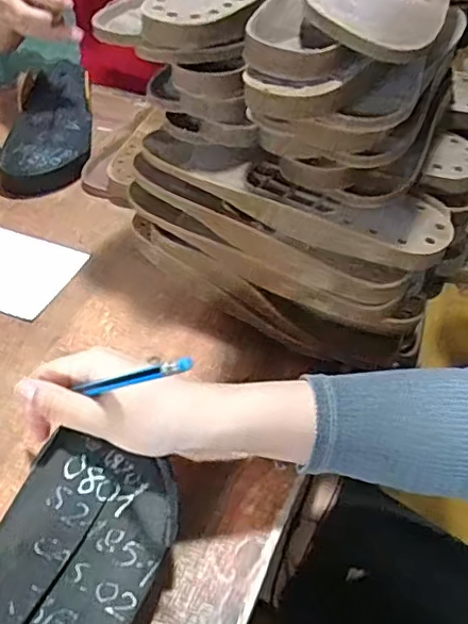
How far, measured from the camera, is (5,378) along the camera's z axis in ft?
1.64

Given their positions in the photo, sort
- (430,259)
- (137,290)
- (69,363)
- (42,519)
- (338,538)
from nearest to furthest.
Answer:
(42,519) < (69,363) < (430,259) < (338,538) < (137,290)

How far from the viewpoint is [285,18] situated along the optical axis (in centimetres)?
44.0

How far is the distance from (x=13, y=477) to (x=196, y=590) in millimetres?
151

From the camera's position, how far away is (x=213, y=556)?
0.41 m

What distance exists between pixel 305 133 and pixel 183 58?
4.91 inches

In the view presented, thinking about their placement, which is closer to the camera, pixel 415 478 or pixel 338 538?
pixel 415 478

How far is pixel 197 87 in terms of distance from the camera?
47.2 cm

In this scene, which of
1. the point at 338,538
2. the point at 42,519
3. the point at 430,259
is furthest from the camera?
the point at 338,538

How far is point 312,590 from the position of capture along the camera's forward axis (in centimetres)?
50.7

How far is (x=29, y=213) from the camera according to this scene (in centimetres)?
65.7

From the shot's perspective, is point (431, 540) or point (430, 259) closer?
point (430, 259)

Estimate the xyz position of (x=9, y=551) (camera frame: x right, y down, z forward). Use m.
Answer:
(-0.124, 0.131, 0.342)

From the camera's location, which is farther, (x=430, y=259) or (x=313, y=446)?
(x=430, y=259)

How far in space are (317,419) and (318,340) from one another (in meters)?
0.13

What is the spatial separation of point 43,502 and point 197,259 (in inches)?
10.27

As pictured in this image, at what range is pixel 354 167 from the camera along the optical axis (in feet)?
1.55

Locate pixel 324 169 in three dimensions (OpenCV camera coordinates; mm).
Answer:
(69, -108, 471)

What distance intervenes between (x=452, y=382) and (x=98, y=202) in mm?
427

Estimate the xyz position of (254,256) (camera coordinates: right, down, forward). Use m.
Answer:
(0.017, -0.046, 0.505)

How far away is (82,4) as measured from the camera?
1013mm

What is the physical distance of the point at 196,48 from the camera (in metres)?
0.46

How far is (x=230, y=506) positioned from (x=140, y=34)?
13.75 inches
